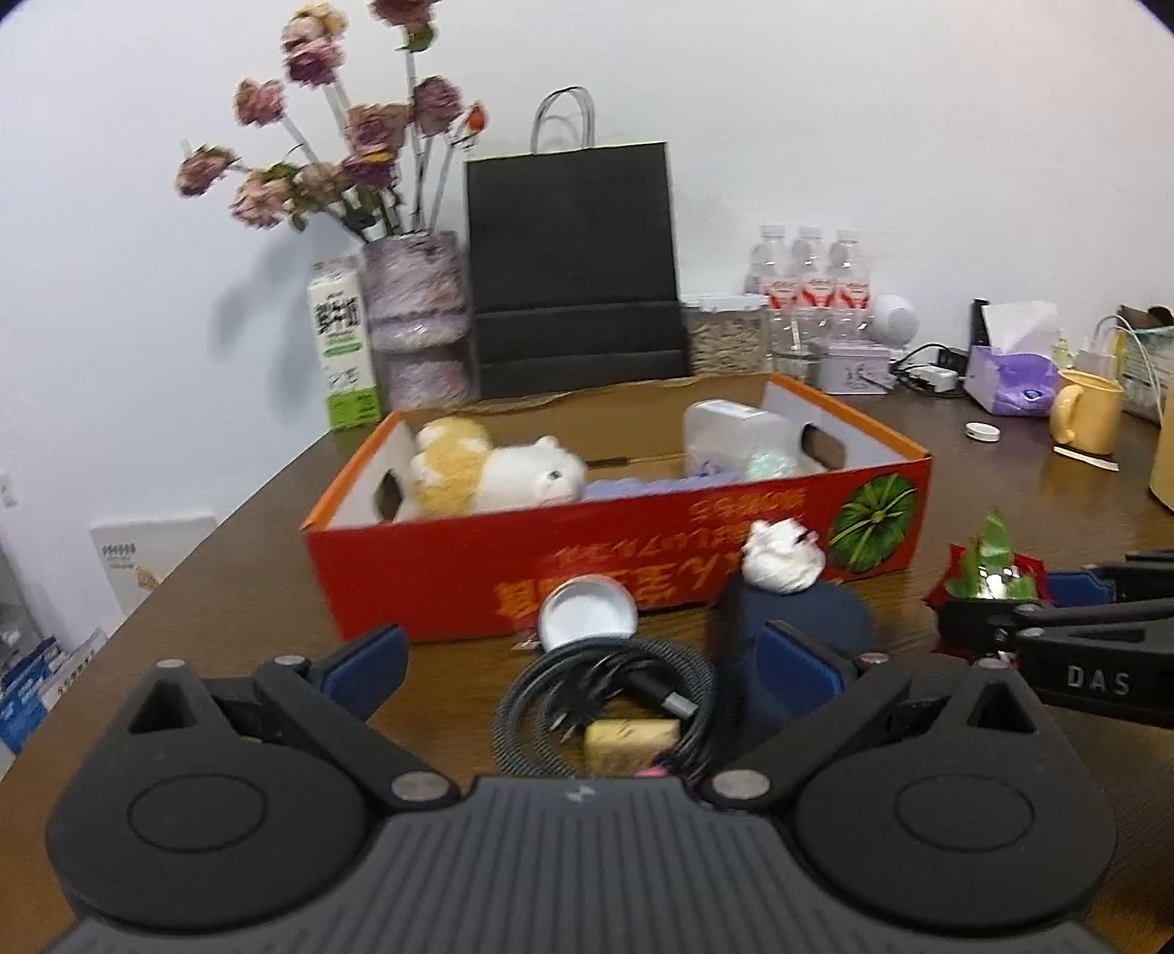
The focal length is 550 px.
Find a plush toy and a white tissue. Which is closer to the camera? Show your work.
Plush toy: at (458, 472), depth ~ 36.2 cm
White tissue: at (780, 555), depth ~ 22.4 cm
Depths: 22.4 < 36.2
Closer to the camera: white tissue
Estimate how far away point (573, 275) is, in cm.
63.3
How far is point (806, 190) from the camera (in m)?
0.681
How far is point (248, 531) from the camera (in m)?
0.417
